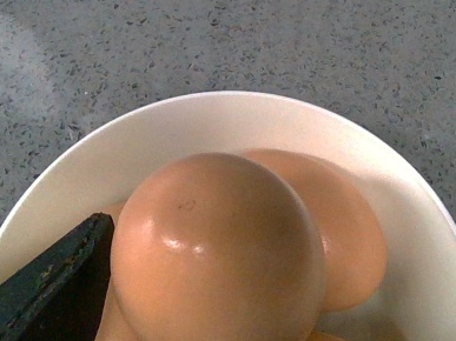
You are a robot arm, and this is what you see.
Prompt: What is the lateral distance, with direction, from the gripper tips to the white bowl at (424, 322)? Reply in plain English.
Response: The off-center distance of the white bowl at (424, 322) from the gripper centerline is 0.033 m right.

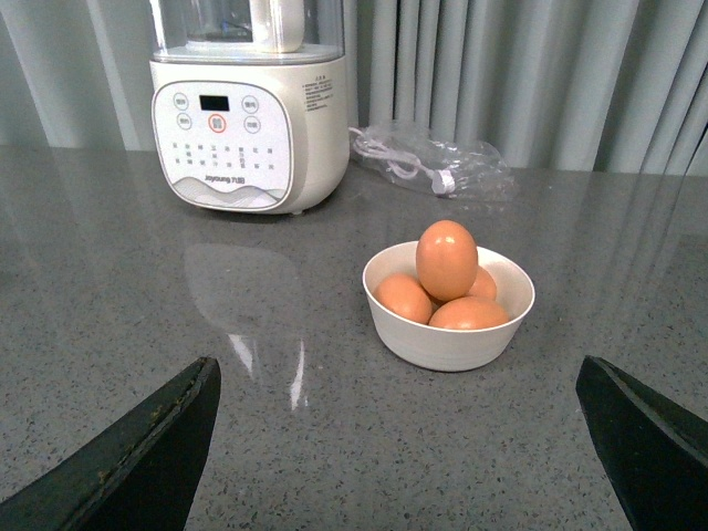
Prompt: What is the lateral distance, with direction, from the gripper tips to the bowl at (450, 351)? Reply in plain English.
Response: The off-center distance of the bowl at (450, 351) from the gripper centerline is 0.051 m right.

